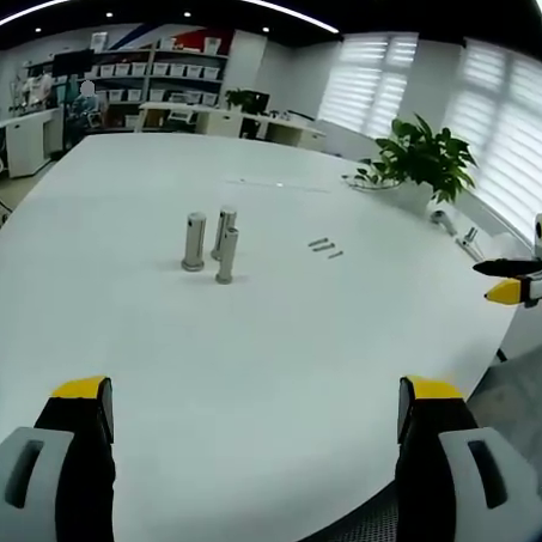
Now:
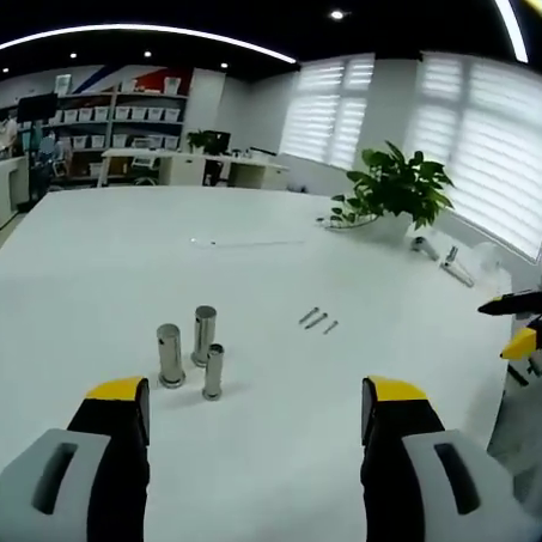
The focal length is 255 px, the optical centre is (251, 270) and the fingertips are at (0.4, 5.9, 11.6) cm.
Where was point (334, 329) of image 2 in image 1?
[339, 257]
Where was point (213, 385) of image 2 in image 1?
[225, 271]
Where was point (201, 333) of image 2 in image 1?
[223, 228]
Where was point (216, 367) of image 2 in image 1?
[229, 251]
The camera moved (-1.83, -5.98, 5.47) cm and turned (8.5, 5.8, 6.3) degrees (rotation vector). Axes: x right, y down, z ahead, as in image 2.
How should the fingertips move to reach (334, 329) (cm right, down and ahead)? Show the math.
In image 1: (339, 257)
Lens distortion: too large to triangulate
Estimated depth ≈ 33.9 cm
Right of the camera ≈ 11.6 cm
Down from the camera ≈ 8.3 cm
Offset = (right, down, depth) − fingertips = (11.6, 8.3, 33.9) − (0.4, 5.9, 11.6) = (11.2, 2.4, 22.3) cm
Between the fingers? no
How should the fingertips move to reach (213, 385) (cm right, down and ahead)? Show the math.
In image 1: (225, 271)
Lens distortion: too large to triangulate
Estimated depth ≈ 20.7 cm
Right of the camera ≈ -3.4 cm
Down from the camera ≈ 10.1 cm
Offset = (right, down, depth) − fingertips = (-3.4, 10.1, 20.7) − (0.4, 5.9, 11.6) = (-3.8, 4.2, 9.1) cm
Between the fingers? no
